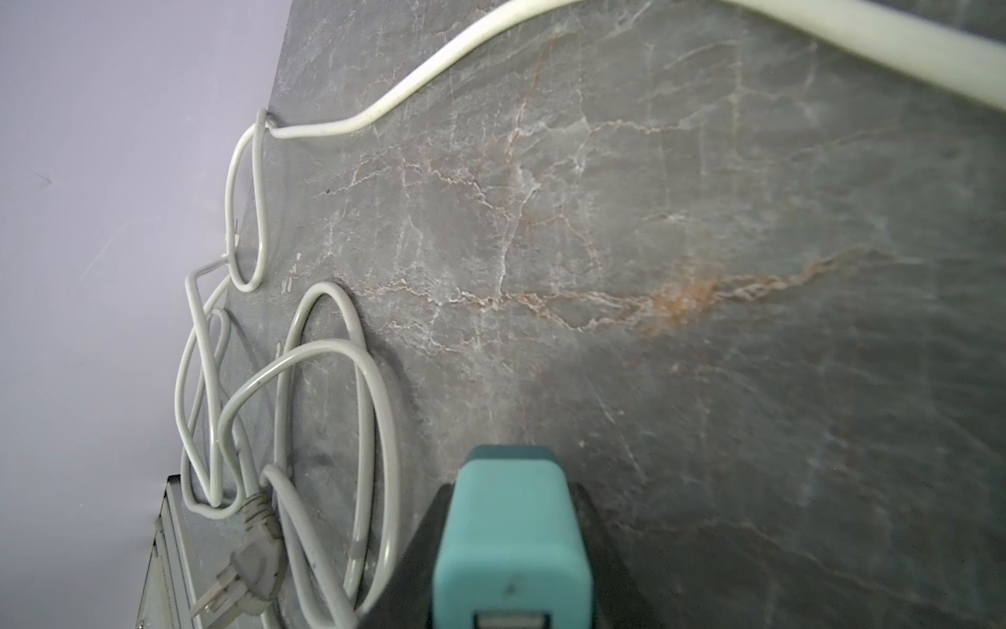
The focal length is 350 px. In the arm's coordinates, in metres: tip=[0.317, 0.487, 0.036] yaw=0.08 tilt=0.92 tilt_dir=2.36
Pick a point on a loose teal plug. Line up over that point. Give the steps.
Loose teal plug: pixel (511, 538)
Where the gripper would land: (503, 505)
Error right in the picture ≈ 0.025 m
Error up in the picture ≈ 0.007 m (as if seen from straight overhead; perspective puts the point's pixel below the landing spot)
Picture right, in the arm's axes = (cos(yaw), sin(yaw)) = (cos(0.08), sin(0.08)) = (0.997, 0.080)
Picture up, in the arm's axes = (-sin(yaw), cos(yaw)) = (-0.080, 0.997)
Move = error right · picture right + error up · picture up = 0.025 · (0.997, 0.080) + 0.007 · (-0.080, 0.997) = (0.024, 0.009) m
Goal = tip + move = (0.317, 0.487) + (0.024, 0.009) = (0.341, 0.496) m
Length of the move = √(0.024² + 0.009²) = 0.026 m
Lined up already (within 0.02 m)? 0.026 ≥ 0.02, so no
